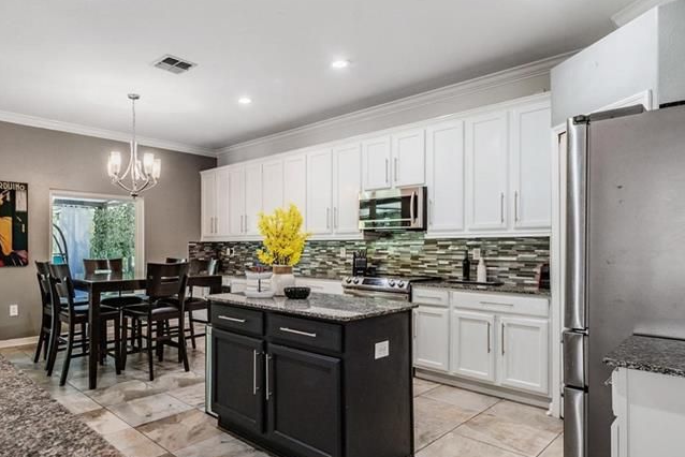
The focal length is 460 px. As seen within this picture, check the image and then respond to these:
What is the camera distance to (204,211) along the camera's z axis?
665 centimetres

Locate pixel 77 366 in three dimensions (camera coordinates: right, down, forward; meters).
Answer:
(-2.58, 1.34, 4.06)

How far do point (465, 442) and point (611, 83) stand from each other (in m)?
2.35

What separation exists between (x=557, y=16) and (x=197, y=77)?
110 inches

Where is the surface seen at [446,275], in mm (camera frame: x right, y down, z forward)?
(958, 459, 4635)

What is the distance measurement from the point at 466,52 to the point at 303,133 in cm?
254

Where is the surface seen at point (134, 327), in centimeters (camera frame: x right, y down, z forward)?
(-207, 99, 425)

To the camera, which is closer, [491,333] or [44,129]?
[491,333]

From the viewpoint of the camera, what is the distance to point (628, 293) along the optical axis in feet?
6.35

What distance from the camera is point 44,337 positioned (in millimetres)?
4052

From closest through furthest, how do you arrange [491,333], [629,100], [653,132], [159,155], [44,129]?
[653,132] < [629,100] < [491,333] < [44,129] < [159,155]

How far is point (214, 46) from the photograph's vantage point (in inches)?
134

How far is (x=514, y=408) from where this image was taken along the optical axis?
360 cm

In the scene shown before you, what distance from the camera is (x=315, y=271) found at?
228 inches

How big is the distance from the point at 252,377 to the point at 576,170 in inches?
75.3

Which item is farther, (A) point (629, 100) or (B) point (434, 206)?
(B) point (434, 206)

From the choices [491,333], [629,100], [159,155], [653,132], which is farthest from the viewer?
[159,155]

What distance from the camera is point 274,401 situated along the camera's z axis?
250 centimetres

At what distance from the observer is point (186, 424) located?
2876 mm

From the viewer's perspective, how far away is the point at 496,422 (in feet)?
10.8

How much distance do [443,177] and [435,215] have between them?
1.14 feet

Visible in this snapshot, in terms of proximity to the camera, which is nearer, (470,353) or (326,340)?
(326,340)

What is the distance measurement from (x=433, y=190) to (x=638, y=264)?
8.44 feet
